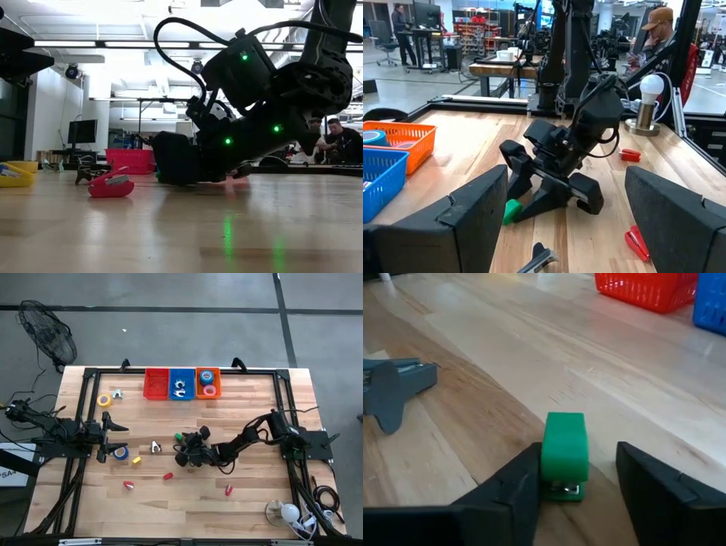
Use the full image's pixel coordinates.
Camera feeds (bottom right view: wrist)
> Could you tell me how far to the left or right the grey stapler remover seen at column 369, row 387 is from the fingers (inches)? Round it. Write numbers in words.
Left: four inches.
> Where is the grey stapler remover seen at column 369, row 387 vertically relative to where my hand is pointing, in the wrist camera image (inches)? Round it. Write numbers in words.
Up: one inch.
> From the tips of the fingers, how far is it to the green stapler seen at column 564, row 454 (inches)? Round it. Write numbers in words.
One inch.
